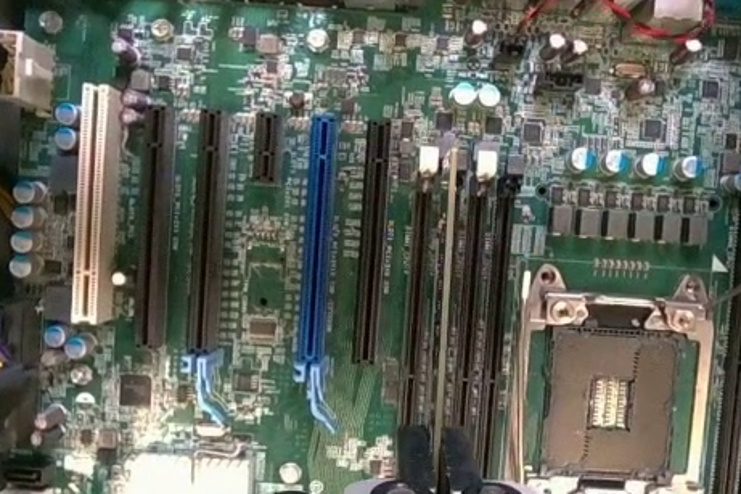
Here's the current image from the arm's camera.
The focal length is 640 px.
Operator: Let's figure out how wide the square processor socket at <613, 378> is. Measure in centimetres. Return JSON.
Robot: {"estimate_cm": 5}
Operator: How much distance separates the camera from the square processor socket at <613, 378> (centimetres)? Return JSON.
Robot: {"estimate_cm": 24}
Operator: Where along the depth axis is the motherboard, counting from the camera (centimetres)? Return JSON.
Robot: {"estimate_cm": 23}
